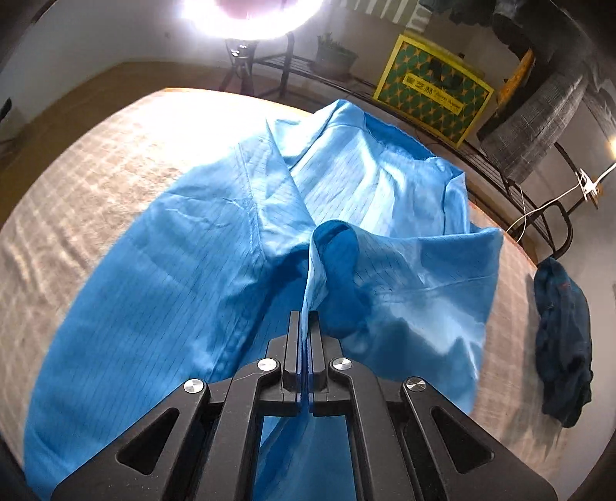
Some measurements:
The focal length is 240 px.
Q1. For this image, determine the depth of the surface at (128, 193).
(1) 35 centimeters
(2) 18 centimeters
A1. 2

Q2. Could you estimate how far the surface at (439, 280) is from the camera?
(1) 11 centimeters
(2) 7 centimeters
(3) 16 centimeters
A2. 3

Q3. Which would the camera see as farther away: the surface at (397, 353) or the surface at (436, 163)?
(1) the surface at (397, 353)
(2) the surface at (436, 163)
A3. 2

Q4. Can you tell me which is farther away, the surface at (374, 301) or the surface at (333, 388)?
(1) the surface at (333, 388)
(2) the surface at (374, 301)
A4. 2

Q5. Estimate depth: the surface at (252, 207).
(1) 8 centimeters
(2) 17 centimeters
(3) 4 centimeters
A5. 2

